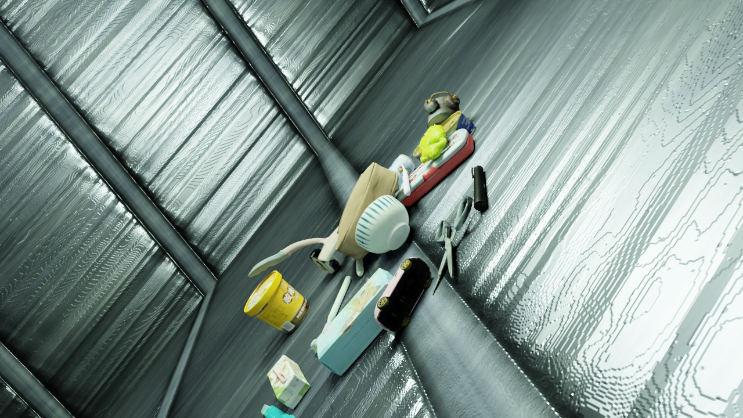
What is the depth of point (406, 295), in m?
0.799
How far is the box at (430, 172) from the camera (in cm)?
112.5
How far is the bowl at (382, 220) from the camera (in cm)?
102.7
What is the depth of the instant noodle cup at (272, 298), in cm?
124.6
